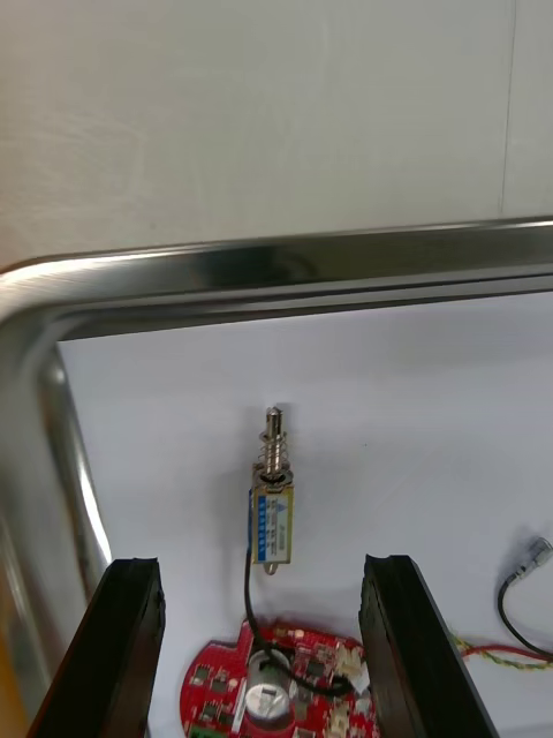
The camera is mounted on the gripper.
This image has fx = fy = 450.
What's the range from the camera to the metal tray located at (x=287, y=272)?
4.4 in
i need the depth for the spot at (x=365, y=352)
5.9 in
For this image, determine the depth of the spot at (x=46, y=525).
5.6 in
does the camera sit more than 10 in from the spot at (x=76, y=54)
nope
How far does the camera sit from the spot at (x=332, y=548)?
6.7 in
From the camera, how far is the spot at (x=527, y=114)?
5.4 in
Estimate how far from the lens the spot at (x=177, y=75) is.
5.0 in
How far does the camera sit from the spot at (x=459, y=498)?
6.6 in
